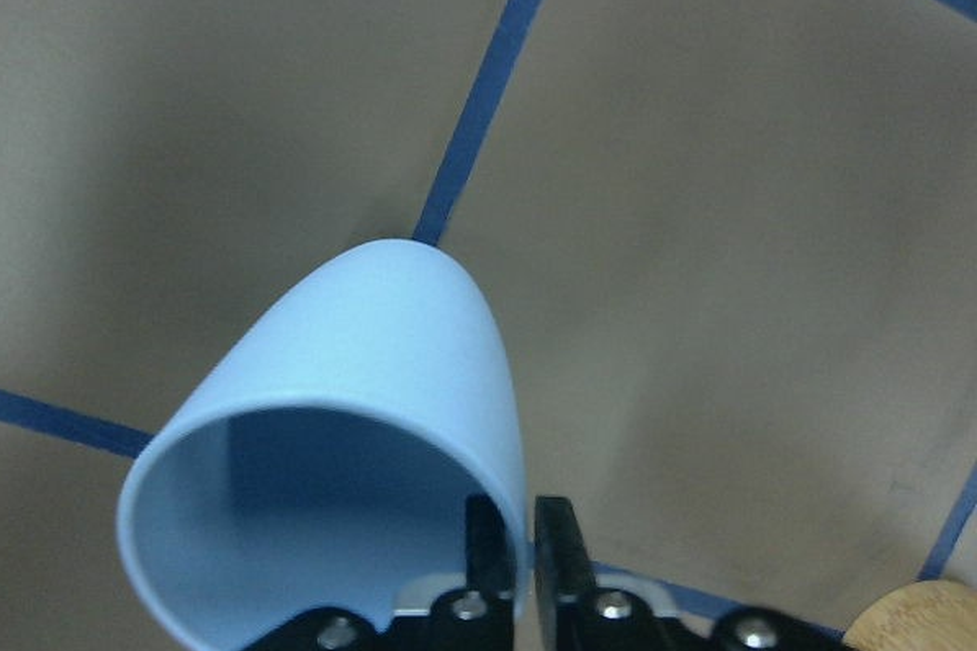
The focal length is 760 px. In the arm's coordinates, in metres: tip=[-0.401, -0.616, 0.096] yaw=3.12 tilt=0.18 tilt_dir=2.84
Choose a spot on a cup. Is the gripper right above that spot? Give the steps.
Cup: at (310, 480)
Going straight down, the gripper lands at: (477, 464)
Error right in the image ≈ -0.045 m
Error up in the image ≈ -0.006 m
Image right, in the arm's axes = (cos(yaw), sin(yaw)) = (cos(3.12), sin(3.12)) = (-1.000, 0.022)
Image up, in the arm's axes = (-sin(yaw), cos(yaw)) = (-0.022, -1.000)
Move = error right × image right + error up × image up = -0.045 × (-1.000, 0.022) + (-0.006) × (-0.022, -1.000) = (0.045, 0.005) m
Goal = tip + move = (-0.401, -0.616) + (0.045, 0.005) = (-0.356, -0.611) m
Length of the move = √(0.045² + 0.005²) = 0.045 m
Lined up (within 0.02 m)? 0.045 ≥ 0.02, so no
